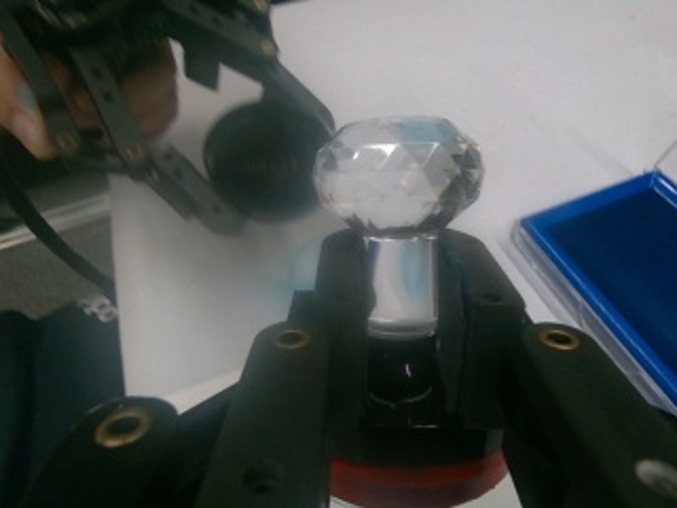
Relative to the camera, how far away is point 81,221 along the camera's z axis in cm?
117.4

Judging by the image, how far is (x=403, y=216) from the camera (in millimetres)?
86

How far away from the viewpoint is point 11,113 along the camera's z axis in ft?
0.594

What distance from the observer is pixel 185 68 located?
0.218 meters

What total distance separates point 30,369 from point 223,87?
221mm

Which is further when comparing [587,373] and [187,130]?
[187,130]

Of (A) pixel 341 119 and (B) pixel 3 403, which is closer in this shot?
(B) pixel 3 403

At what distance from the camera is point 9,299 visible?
3.466ft

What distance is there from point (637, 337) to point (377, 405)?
0.146 metres

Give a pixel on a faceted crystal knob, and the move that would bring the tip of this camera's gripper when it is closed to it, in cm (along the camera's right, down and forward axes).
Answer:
[398, 176], offset (-0.3, -2.1, -2.8)

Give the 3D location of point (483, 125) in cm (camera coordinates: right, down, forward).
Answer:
(9.3, -8.2, 29.0)

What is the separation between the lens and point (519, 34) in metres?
0.355

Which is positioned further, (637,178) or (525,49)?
(525,49)

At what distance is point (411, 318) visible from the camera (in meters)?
0.088

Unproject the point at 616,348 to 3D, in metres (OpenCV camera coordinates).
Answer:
(0.113, 0.038, 0.181)

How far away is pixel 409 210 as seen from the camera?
85 millimetres

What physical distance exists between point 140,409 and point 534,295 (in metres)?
0.189
